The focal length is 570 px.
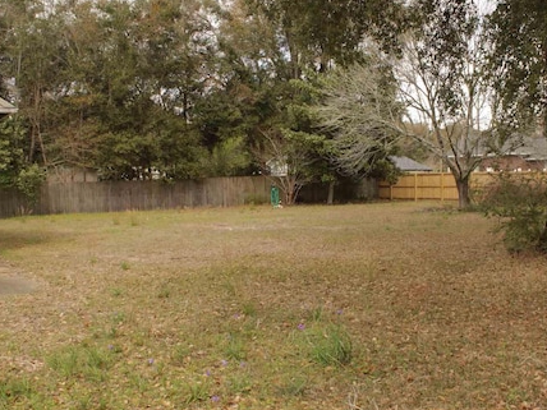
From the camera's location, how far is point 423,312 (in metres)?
5.47

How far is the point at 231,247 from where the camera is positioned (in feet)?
37.9

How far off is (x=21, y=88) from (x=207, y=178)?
8999 millimetres

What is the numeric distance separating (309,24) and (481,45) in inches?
137

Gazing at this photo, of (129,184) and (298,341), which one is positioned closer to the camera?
(298,341)

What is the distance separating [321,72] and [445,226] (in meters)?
14.8

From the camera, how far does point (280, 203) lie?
92.3 feet

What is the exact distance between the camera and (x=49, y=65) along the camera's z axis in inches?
967

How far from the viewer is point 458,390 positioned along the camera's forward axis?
359 centimetres

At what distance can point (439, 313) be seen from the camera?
5401mm

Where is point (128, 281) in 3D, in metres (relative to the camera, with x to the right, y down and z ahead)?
(-1.95, 1.04, 7.70)

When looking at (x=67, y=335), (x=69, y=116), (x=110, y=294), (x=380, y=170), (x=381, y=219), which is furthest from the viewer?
(x=380, y=170)

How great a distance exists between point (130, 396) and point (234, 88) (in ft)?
83.9

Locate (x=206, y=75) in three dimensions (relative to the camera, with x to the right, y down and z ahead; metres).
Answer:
(-3.31, -6.39, 28.53)

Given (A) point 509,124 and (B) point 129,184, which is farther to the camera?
(B) point 129,184

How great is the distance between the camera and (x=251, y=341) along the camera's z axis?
4.85m

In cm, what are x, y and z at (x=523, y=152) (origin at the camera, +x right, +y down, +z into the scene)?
(963, -202, 2143)

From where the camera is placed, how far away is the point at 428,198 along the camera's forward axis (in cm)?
2988

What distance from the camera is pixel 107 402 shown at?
367cm

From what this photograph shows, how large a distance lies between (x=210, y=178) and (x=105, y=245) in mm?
16353

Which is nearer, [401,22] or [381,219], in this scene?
[401,22]

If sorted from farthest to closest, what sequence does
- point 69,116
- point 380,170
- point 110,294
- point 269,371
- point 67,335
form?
point 380,170 > point 69,116 > point 110,294 > point 67,335 > point 269,371

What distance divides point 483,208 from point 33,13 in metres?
22.1
